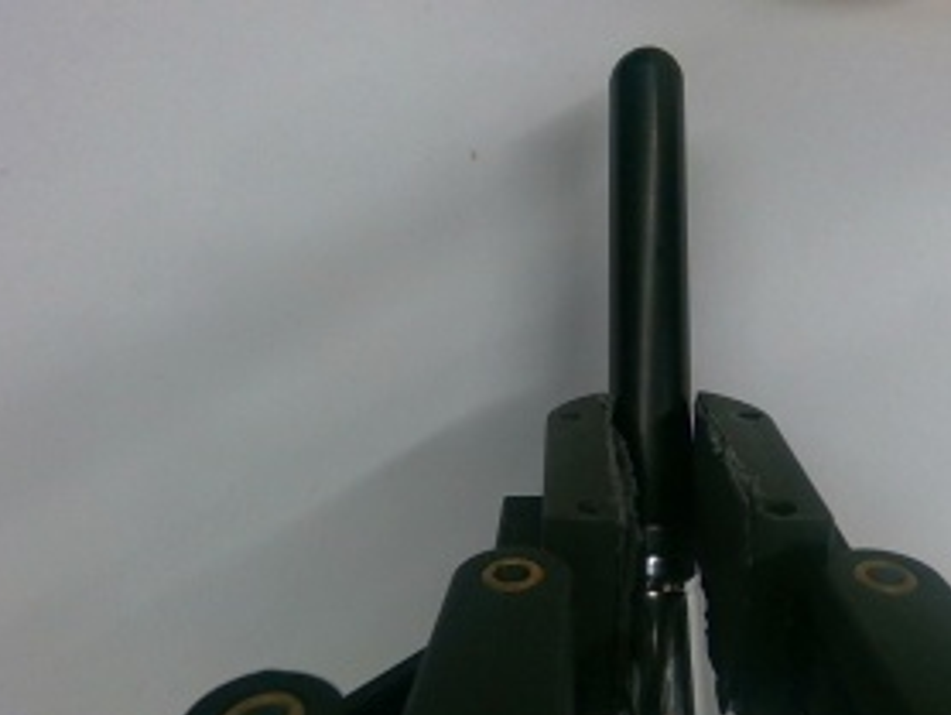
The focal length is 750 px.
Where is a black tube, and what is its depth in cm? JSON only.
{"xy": [644, 87], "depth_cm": 9.4}
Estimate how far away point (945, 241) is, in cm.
13.4
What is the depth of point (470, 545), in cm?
12.7
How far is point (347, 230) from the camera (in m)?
0.139
